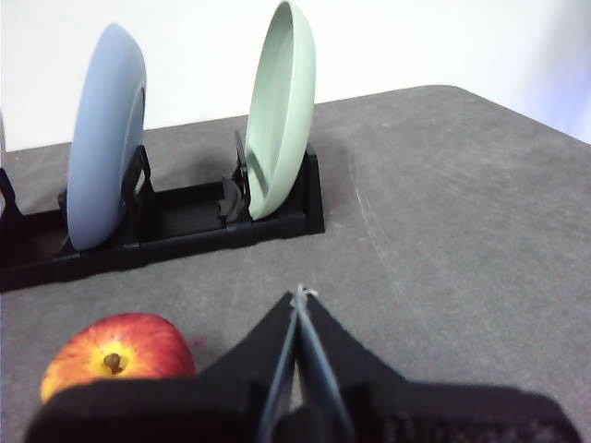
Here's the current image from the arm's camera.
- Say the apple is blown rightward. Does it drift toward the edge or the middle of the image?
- the middle
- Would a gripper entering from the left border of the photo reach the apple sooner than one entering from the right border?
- yes
